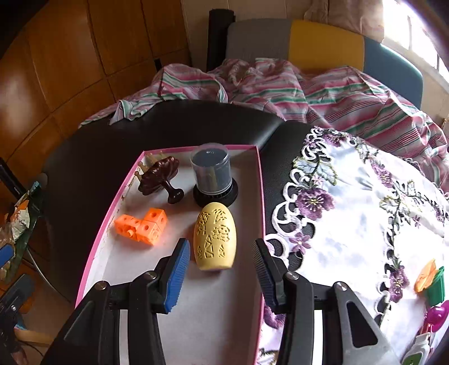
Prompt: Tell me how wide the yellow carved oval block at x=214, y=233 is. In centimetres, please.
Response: 4 centimetres

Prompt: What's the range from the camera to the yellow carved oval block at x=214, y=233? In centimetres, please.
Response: That's 16 centimetres.

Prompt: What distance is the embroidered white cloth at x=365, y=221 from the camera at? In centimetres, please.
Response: That's 18 centimetres.

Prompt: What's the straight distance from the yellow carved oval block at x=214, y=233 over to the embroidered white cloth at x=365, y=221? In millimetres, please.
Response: Around 212 millimetres, point to point.

